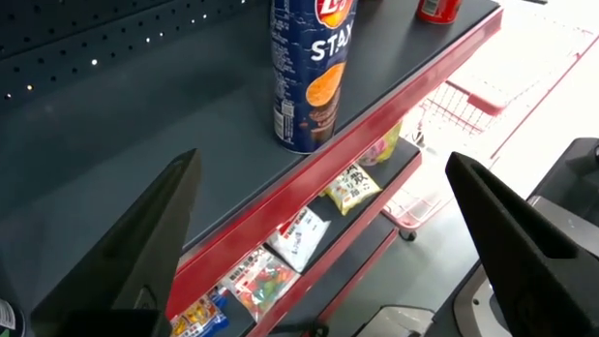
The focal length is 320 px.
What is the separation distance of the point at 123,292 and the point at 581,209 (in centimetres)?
58.7

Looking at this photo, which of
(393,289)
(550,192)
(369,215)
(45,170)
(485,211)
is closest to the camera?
(485,211)

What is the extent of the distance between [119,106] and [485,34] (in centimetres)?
59.6

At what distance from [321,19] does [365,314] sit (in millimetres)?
1128

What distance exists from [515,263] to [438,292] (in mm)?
1317

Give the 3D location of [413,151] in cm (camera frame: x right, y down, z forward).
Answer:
(33.4, -4.9, 92.3)

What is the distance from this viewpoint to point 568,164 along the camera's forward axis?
1.657 ft

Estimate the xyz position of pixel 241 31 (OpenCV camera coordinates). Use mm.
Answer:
(-89, -211, 492)

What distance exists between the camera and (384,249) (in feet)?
3.97

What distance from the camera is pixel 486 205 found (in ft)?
0.33

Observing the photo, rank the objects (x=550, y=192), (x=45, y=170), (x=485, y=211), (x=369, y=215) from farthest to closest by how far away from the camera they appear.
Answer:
(x=369, y=215) > (x=550, y=192) > (x=45, y=170) > (x=485, y=211)

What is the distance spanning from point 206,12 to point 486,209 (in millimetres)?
506

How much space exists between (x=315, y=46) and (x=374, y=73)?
0.21 metres

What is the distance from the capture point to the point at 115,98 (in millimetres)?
387

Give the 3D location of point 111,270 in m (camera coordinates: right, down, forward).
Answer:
(-0.043, 0.023, 0.072)

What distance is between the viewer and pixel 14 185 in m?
0.31

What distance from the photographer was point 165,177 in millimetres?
105

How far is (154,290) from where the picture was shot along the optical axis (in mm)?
83

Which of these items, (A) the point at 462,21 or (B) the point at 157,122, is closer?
(B) the point at 157,122

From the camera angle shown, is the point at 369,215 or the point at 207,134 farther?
the point at 369,215

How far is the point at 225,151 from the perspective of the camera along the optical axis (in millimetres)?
338

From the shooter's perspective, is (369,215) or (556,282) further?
(369,215)

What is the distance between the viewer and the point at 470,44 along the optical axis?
20.59 inches
